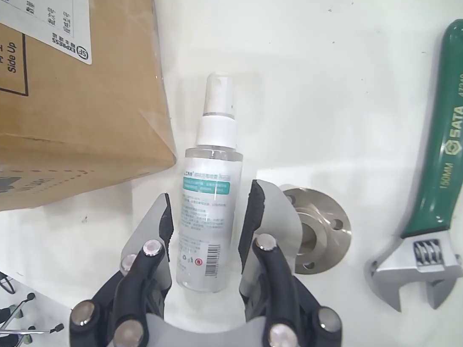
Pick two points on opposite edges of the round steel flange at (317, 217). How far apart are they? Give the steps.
True size ≈ 4.9 cm
Edges: (312, 189), (327, 270)
Apparent size = √((327 - 312)² + (270 - 189)²) = 82 px
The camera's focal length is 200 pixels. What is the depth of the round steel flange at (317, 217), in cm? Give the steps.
Depth = focal length · true size / apparent size = 200 · 4.9 / 82 = 12.0 cm
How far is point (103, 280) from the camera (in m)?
0.243
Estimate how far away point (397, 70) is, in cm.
10.1
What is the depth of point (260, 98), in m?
0.138
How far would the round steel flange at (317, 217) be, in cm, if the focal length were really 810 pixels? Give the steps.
Depth = focal length · true size / apparent size = 810 · 4.9 / 82 = 48.4 cm
